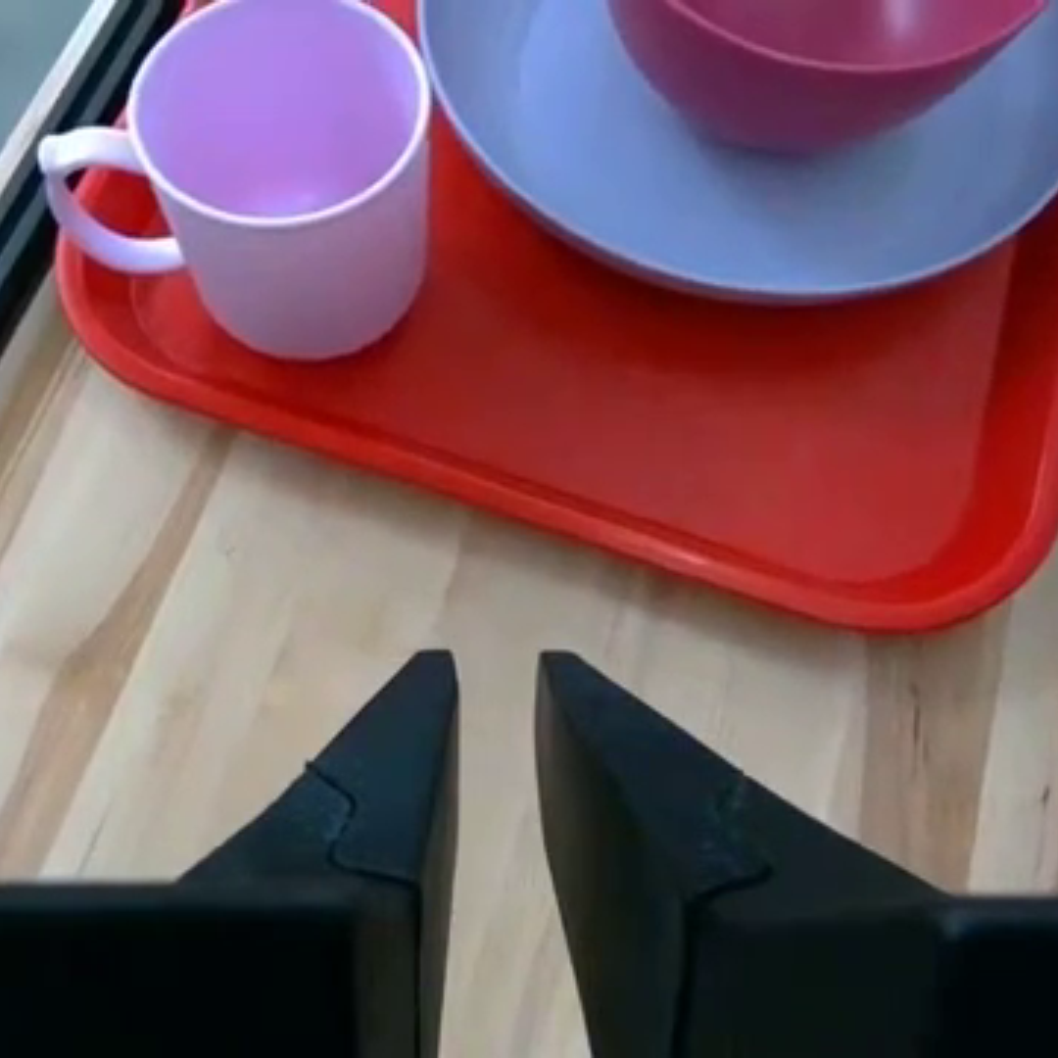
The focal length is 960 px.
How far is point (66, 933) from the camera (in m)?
0.035
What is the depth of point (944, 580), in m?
0.299
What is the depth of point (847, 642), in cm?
30.8
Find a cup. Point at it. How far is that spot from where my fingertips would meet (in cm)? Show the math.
Where the fingertips would meet: pixel (508, 705), depth ≈ 11.0 cm
Cup: pixel (274, 136), depth ≈ 31.5 cm
Forward = object depth - fingertip depth = 31.5 - 11.0 = 20.5 cm
Right of the fingertips ≈ -5.8 cm
Down from the fingertips ≈ -15.2 cm
Total distance = √(forward² + right² + down²) = √(20.5² + (-5.8)² + (-15.2)²) = 26.2 cm
